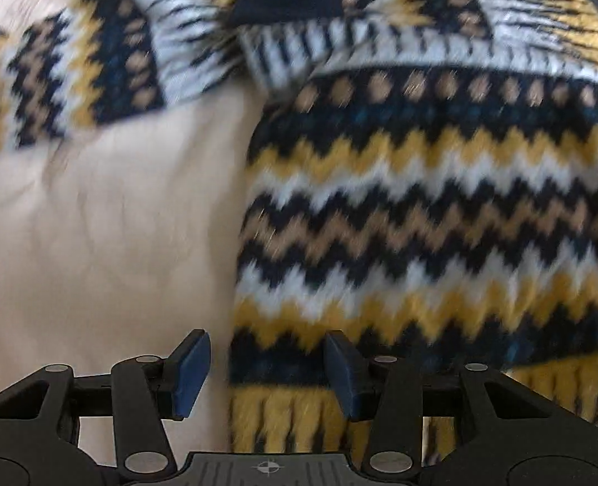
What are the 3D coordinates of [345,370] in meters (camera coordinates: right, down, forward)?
(0.013, 0.034, 0.107)

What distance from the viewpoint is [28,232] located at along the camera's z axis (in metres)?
0.196

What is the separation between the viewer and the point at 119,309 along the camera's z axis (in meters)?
0.175

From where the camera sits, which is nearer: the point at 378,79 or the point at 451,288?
the point at 451,288

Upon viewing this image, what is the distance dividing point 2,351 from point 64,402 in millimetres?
147

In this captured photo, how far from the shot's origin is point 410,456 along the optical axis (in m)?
0.063

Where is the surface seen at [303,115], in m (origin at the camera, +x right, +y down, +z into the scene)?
(0.003, -0.060, 0.188)

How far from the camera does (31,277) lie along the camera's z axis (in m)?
0.186

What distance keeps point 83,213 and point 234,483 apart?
18.2cm

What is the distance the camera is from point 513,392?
3.18 inches

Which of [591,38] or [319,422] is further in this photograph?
[591,38]

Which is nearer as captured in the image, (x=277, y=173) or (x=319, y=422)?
(x=319, y=422)

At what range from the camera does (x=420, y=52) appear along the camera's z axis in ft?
0.603

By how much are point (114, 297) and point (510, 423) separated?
0.168 metres

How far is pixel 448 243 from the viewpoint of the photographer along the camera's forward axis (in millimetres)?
165

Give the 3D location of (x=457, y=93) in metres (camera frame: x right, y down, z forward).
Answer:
(0.077, -0.072, 0.180)

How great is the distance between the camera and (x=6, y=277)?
186 mm

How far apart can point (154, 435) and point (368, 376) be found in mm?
56

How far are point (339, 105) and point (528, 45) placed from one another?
11.6 centimetres

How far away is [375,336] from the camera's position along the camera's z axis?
0.157m
